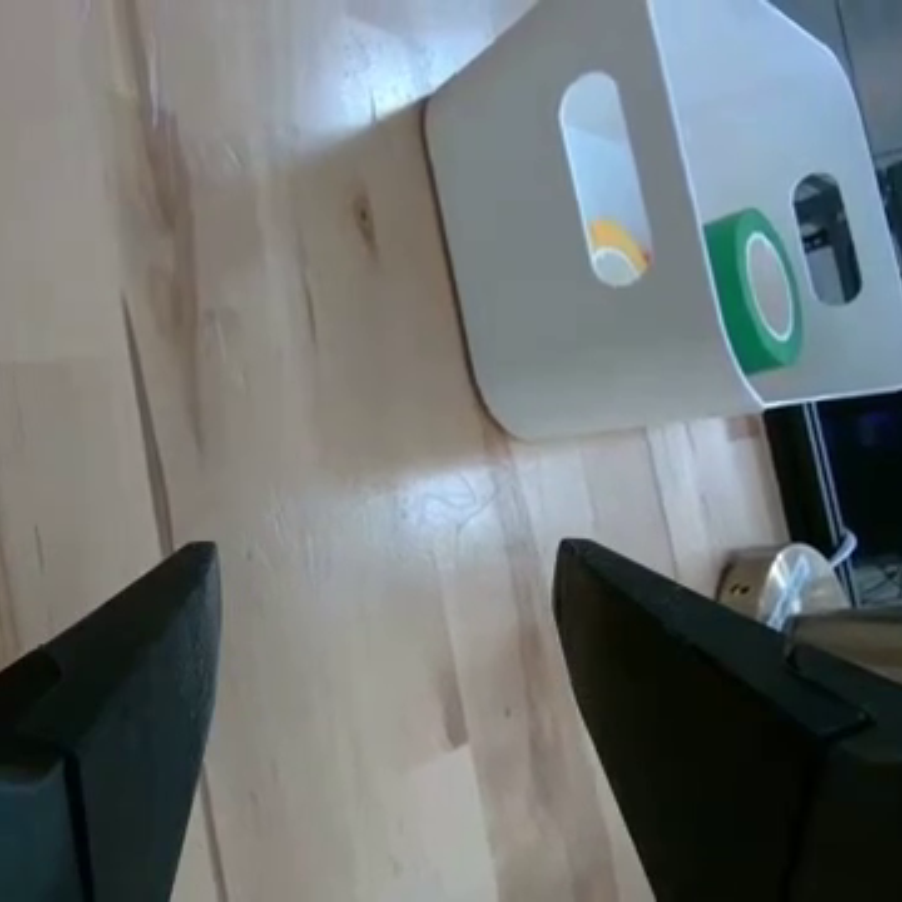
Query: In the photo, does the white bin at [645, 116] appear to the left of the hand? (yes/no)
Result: no
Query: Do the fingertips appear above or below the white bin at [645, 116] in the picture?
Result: below
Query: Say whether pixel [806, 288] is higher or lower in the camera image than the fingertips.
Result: higher
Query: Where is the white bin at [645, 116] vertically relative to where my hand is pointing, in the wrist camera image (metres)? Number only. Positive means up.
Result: +0.063
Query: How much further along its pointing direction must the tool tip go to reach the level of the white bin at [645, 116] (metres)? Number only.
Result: 0.128
